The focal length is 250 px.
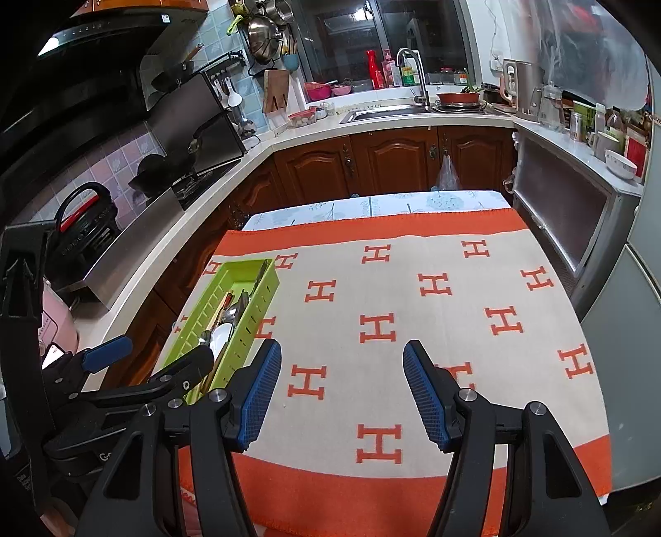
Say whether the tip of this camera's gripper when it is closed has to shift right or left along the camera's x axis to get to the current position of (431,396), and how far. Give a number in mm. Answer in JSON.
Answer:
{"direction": "right", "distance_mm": 31}

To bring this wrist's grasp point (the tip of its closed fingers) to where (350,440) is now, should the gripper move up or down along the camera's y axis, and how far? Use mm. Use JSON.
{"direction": "down", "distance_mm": 131}

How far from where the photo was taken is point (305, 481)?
0.21 metres

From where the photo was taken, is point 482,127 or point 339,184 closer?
point 482,127

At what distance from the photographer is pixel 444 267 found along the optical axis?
380mm

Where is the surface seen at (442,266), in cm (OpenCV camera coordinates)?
(16.0, -2.8, 38.3)

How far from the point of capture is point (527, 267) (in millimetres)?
336

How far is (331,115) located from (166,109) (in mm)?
969

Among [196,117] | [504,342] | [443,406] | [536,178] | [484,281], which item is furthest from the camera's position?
[196,117]

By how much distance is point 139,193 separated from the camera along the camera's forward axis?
0.86m

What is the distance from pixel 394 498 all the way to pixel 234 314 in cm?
35.2

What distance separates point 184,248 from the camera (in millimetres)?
556

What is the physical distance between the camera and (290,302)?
40.0 cm

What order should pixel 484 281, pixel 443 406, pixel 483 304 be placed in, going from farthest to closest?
pixel 484 281, pixel 483 304, pixel 443 406

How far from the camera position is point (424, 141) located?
0.91 metres

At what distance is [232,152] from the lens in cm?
94.5

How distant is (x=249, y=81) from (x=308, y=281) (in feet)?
3.91

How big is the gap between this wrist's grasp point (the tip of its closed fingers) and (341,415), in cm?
16.8

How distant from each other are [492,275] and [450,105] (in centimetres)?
106.2

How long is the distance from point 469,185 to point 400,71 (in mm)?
860

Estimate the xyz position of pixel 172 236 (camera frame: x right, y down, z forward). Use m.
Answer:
(-0.406, -0.112, 0.503)

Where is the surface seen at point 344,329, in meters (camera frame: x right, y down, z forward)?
(0.003, 0.062, 0.341)

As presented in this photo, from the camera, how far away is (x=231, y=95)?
0.92m

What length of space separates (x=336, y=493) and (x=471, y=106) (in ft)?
4.64

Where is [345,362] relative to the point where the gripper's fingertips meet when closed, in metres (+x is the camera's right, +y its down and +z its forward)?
(0.004, 0.061, 0.175)

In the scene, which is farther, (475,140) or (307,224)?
(475,140)

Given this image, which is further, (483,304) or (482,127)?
(482,127)
